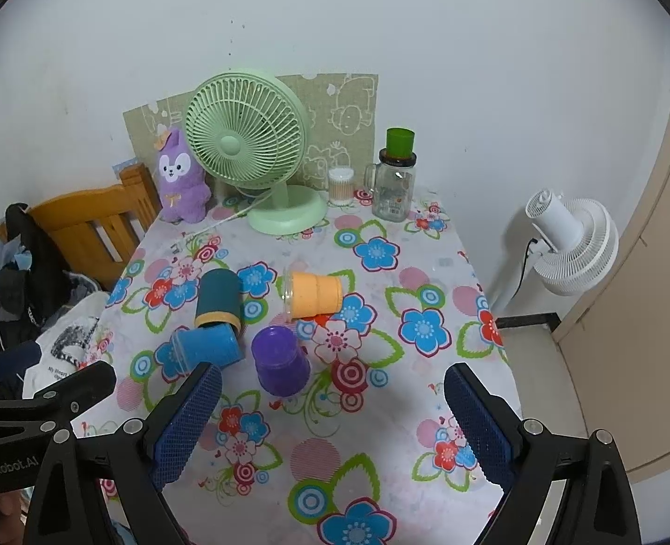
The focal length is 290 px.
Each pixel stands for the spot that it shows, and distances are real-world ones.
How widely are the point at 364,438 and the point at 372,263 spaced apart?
295 mm

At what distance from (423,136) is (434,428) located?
1.922 ft

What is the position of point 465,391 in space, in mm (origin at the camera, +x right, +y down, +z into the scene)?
(48, 43, 90)

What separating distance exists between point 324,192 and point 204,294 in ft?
1.288

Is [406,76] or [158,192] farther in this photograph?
[158,192]

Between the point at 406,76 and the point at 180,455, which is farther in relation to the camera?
the point at 406,76

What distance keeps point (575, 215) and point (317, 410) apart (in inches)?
29.87

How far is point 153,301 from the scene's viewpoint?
449 mm

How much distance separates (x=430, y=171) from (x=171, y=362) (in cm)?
68.0

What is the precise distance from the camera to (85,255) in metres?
0.730

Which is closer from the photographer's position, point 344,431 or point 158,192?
point 344,431

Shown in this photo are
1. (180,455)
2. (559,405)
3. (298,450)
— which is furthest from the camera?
(559,405)

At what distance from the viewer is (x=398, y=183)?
20.55 inches

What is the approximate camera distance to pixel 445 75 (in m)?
0.478

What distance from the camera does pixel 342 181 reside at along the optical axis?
0.587 meters

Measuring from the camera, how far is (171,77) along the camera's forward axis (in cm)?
44.7

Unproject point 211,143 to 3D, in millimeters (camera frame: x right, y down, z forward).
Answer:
(-192, -204, 388)

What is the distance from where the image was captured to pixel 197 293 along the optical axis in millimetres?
461

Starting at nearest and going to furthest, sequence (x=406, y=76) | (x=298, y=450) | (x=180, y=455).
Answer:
1. (x=180, y=455)
2. (x=298, y=450)
3. (x=406, y=76)

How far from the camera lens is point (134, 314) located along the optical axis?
427 mm

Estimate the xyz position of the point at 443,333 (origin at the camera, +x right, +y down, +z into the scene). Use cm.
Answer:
(16.2, 8.9, 39.9)

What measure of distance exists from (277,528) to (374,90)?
743mm

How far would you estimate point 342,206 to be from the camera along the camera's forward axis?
0.629m
